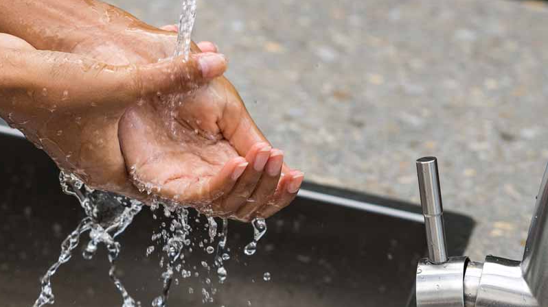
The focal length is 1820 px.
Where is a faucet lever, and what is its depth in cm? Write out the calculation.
Location: (432, 208)
Edge pixels: (425, 156), (439, 264)
Apparent size = √((439 - 425)² + (264 - 156)²) = 109 px
True size ≈ 5.2 cm
Depth = focal length × true size / apparent size = 1820 × 5.2 / 109 = 86.8 cm
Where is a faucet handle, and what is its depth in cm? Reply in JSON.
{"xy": [437, 265], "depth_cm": 87.7}
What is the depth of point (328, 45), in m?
1.280
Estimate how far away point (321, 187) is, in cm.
109.2
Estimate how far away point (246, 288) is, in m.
1.106
